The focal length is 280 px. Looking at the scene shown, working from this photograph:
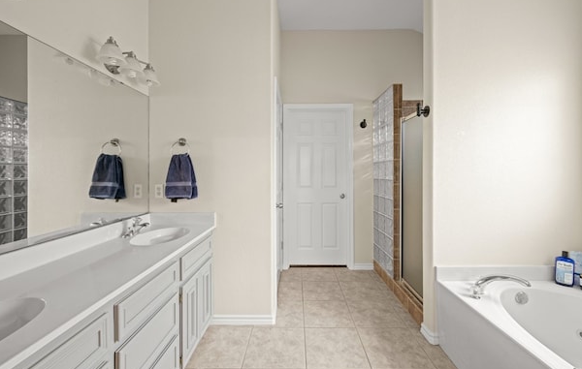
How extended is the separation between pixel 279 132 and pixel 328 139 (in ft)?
2.45

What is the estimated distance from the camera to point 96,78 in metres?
1.71

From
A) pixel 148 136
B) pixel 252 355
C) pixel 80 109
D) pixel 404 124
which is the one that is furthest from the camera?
pixel 404 124

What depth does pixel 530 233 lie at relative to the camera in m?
1.99

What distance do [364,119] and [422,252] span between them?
5.96ft

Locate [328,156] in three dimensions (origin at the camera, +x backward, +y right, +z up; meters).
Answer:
(-3.53, 0.47, 0.35)

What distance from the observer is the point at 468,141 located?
1963 millimetres

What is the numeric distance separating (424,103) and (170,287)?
2.06 m

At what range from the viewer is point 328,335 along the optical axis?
2.09 meters

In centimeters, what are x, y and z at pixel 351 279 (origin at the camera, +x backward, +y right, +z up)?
(-319, 69, -108)

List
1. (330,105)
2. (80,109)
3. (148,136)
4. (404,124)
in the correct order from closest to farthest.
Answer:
(80,109), (148,136), (404,124), (330,105)

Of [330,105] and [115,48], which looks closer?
[115,48]

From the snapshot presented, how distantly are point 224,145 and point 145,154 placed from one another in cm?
61

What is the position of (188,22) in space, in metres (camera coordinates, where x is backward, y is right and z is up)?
(-2.21, -0.80, 1.27)

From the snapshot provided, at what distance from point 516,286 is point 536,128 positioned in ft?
3.61

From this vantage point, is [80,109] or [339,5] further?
[339,5]

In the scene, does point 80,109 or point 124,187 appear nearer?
point 80,109

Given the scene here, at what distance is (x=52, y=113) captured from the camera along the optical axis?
1.38 m

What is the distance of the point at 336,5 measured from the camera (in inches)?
117

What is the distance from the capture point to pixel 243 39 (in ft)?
7.23

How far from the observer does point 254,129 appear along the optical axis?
7.20 ft

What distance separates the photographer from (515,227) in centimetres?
198

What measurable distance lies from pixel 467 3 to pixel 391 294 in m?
2.53
